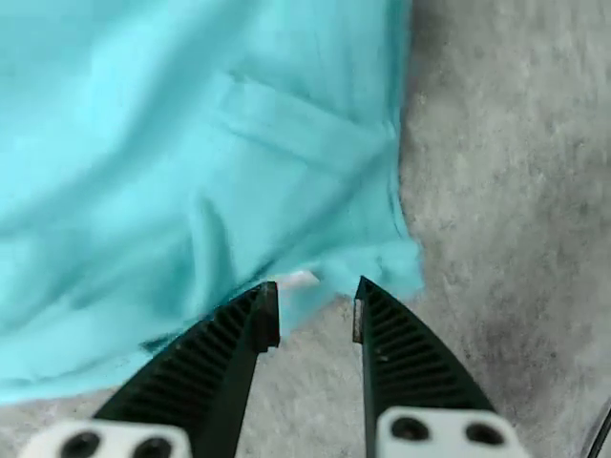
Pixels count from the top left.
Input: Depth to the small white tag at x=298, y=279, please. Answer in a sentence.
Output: The small white tag at x=298, y=279 lies at roughly 193 millimetres from the camera.
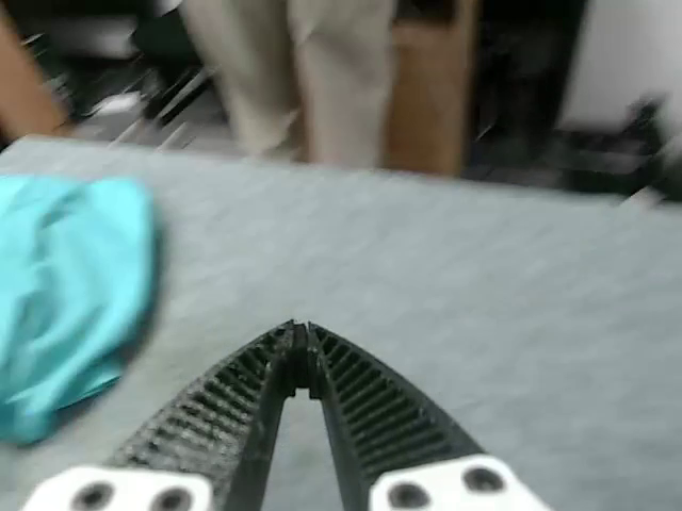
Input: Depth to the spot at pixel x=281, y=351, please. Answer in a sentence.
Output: The spot at pixel x=281, y=351 lies at roughly 118 millimetres from the camera.
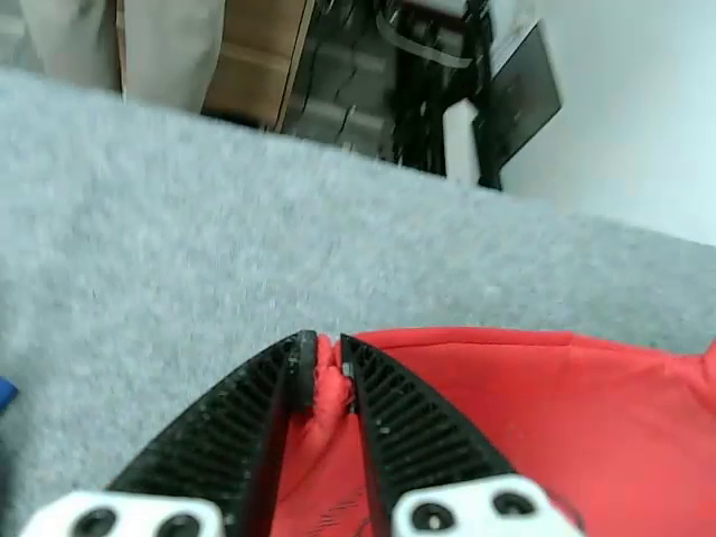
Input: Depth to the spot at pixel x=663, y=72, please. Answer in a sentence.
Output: The spot at pixel x=663, y=72 lies at roughly 759 millimetres from the camera.
